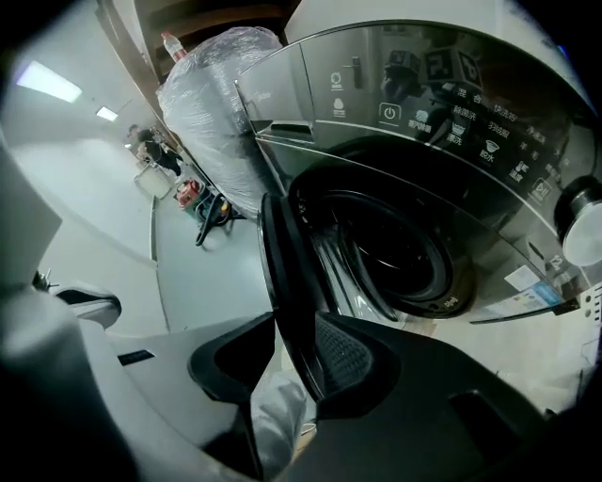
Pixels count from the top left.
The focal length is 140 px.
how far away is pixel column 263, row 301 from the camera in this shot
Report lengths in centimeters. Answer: Around 81.2cm
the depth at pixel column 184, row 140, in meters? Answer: Around 0.550m
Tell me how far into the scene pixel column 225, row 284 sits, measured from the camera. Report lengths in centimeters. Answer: Around 93.3cm
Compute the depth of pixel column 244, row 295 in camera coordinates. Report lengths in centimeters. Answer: Around 86.4cm
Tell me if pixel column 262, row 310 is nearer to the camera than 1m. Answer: Yes
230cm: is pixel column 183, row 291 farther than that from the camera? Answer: No
